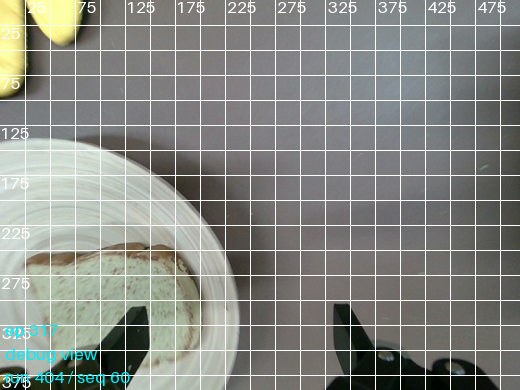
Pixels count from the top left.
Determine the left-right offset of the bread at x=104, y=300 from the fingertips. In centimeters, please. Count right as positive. -11.9
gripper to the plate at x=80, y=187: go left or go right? left
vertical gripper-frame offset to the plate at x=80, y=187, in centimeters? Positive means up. +5.7
